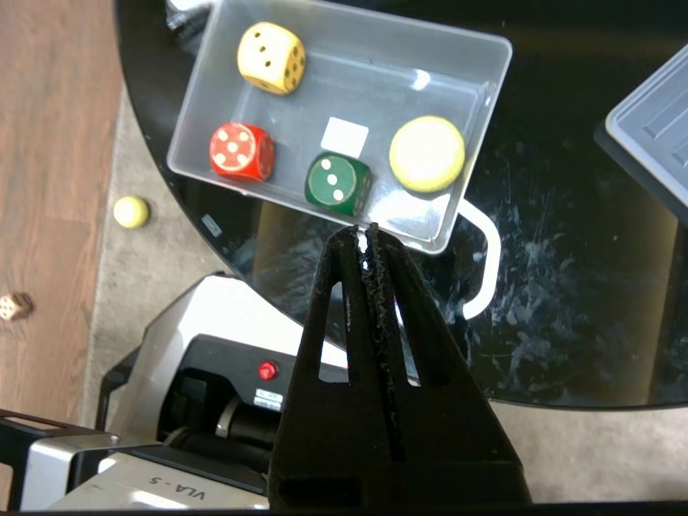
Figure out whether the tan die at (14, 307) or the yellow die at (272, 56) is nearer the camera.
the yellow die

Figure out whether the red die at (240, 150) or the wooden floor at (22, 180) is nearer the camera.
the red die

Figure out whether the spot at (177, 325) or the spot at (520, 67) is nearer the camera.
the spot at (520, 67)

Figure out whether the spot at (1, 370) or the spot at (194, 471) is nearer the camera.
the spot at (194, 471)

